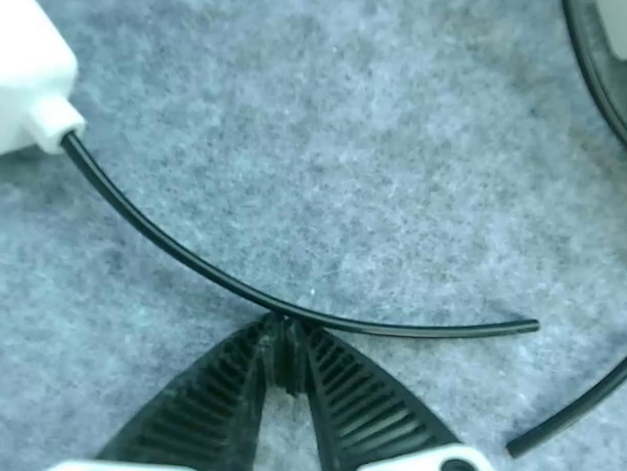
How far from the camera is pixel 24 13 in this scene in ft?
0.349

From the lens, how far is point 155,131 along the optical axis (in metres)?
0.125

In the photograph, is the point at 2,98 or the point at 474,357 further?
the point at 474,357

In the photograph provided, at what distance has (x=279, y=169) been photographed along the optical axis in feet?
0.415

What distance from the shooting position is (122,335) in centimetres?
12.6

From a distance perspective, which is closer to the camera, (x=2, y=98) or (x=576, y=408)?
(x=2, y=98)

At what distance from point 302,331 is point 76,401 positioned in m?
0.065

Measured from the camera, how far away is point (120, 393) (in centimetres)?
12.7

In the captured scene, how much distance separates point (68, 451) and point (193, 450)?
7.0 cm

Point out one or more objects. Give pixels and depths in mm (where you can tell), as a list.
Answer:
- black cord (171,250)
- white outlet (17,82): 106 mm

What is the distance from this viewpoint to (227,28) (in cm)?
12.5

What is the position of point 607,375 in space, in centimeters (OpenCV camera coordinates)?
(8.4, 4.0, 12.9)

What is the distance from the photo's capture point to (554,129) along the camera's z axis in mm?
127

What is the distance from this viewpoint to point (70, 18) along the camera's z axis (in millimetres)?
123

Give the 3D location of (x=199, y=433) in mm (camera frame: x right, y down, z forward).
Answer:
(-20, 35, 82)

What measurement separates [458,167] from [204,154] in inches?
2.76
